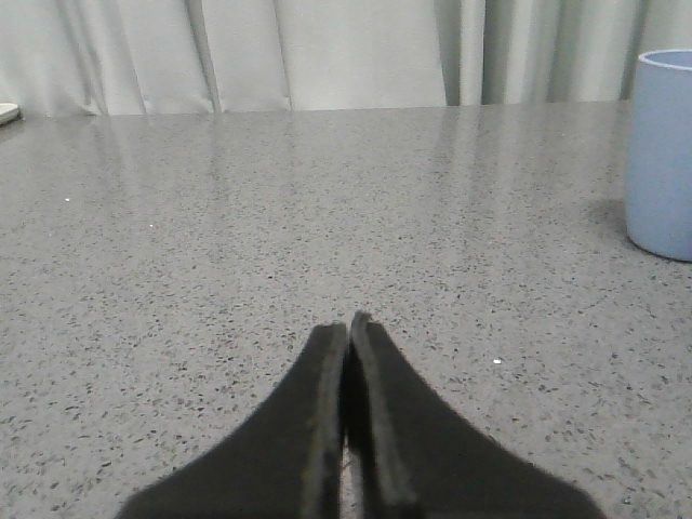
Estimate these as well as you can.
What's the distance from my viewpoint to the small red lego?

Not in view

distance from the surface at (298, 43) to the cup at (661, 154)?

47.2cm

Work out how far the surface at (543, 228) is from the camera's viewpoint.

34.2cm

What's the range from the camera to the surface at (387, 354)?

10.0cm

